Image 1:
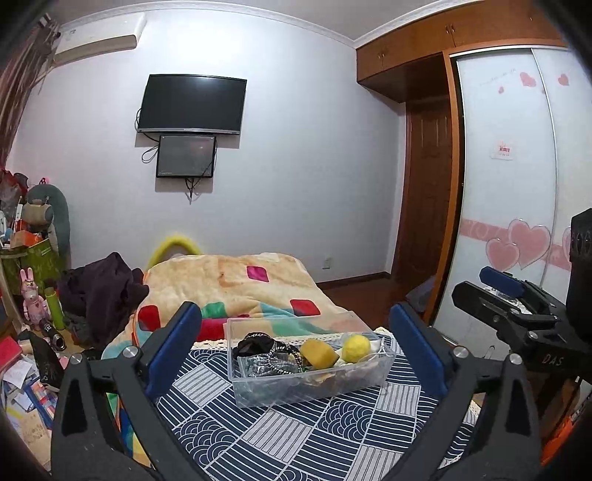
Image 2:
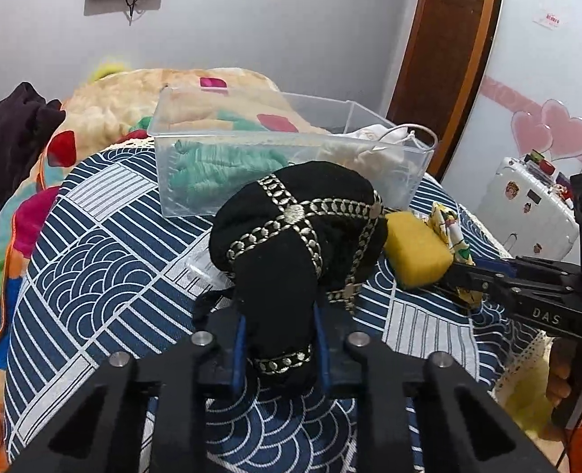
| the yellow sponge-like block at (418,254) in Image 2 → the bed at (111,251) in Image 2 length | 0.22 m |
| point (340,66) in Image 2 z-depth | 1.71 m |
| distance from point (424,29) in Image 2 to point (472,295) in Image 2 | 2.33 m |
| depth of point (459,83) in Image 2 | 1.48 m |
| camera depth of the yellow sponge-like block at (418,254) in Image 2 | 0.19 m |
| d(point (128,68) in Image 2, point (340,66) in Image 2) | 1.43 m |
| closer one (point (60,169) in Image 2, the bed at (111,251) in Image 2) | the bed at (111,251) in Image 2 |
